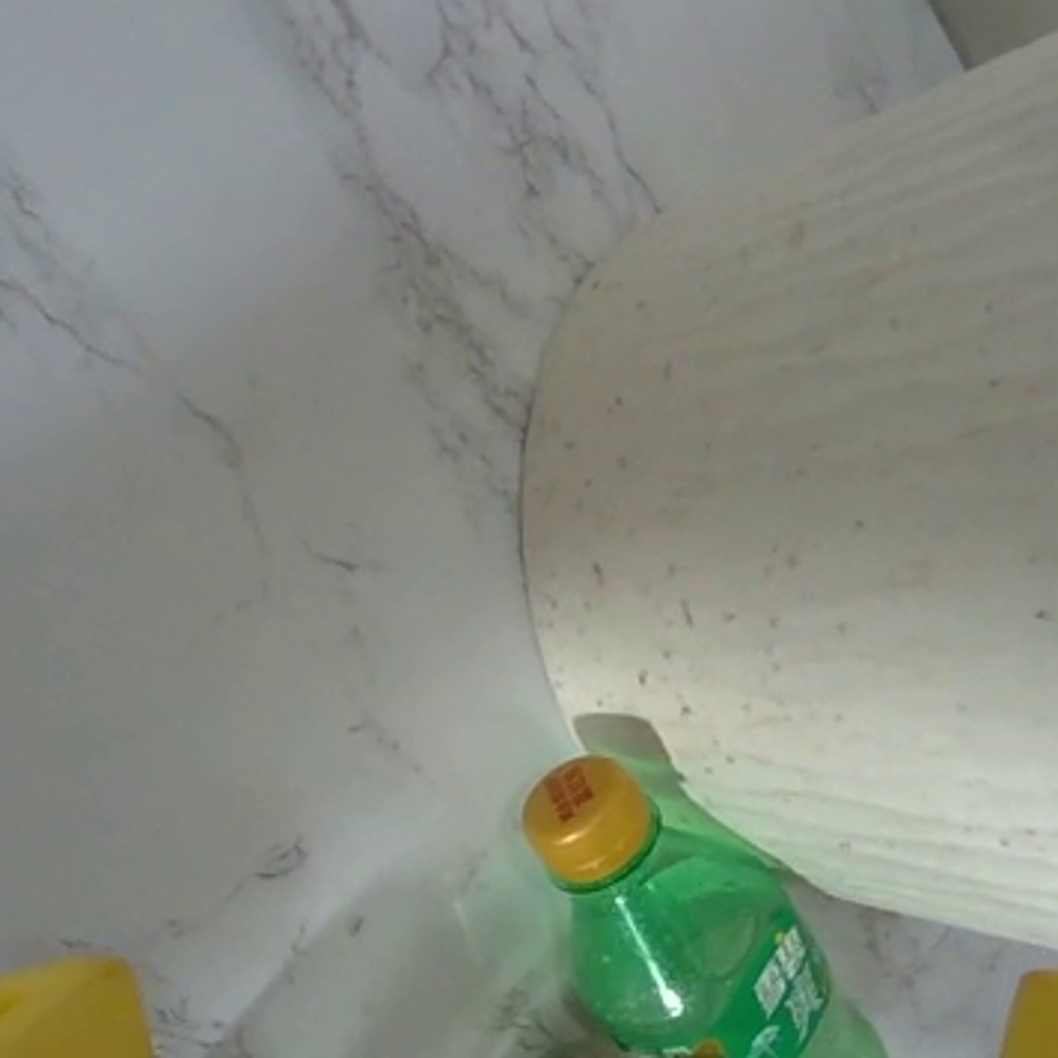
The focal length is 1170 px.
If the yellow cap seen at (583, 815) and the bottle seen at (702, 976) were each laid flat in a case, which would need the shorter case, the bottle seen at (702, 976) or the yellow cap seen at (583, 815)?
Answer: the yellow cap
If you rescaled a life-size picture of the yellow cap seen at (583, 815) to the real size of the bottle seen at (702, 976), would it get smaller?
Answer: no
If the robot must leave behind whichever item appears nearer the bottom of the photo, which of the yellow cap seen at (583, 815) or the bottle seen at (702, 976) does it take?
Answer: the yellow cap
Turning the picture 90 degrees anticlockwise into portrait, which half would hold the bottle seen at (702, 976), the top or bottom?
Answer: top
